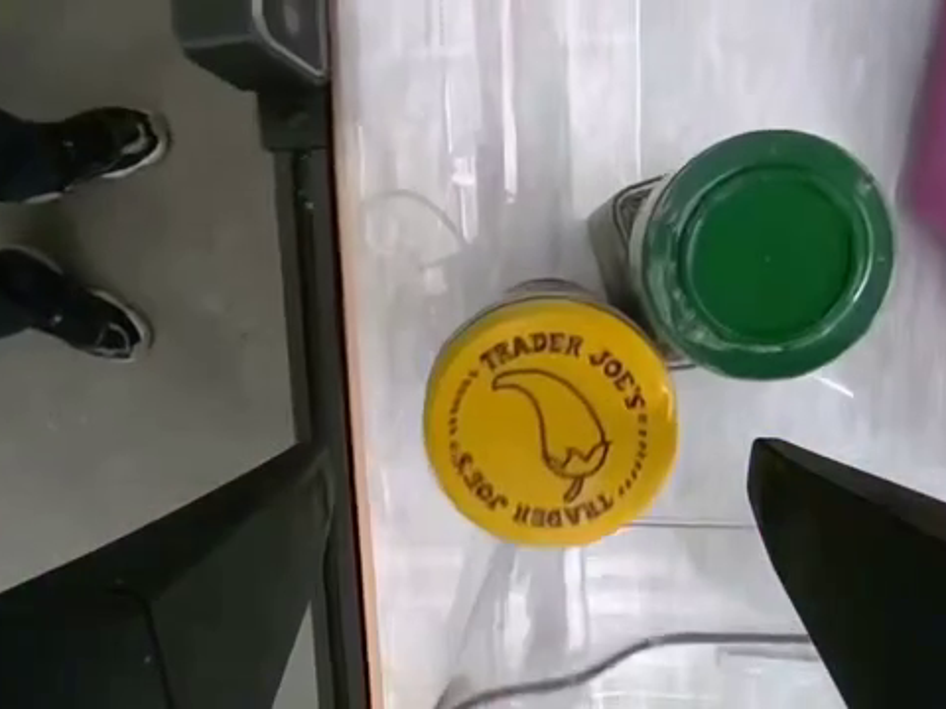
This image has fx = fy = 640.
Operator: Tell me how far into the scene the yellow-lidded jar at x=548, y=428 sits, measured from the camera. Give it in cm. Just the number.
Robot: 11.8
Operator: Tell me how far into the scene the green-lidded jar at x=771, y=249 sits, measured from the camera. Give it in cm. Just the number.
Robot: 11.0
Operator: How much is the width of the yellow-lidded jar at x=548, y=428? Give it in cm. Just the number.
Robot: 4.7
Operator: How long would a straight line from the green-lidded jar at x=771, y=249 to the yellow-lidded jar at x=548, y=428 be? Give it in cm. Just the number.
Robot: 5.0
